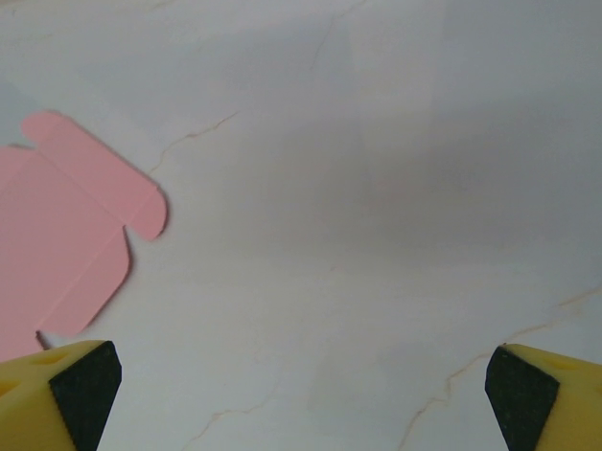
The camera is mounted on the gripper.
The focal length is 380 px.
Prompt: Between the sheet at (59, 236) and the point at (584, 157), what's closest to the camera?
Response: the point at (584, 157)

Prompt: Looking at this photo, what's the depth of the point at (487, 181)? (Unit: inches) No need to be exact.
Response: 9 in

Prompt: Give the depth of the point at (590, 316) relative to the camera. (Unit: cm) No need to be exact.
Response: 20 cm

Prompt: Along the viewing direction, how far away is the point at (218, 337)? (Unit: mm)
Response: 247 mm

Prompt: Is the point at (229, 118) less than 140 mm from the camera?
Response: no

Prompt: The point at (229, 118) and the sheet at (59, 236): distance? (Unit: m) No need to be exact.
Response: 0.17 m

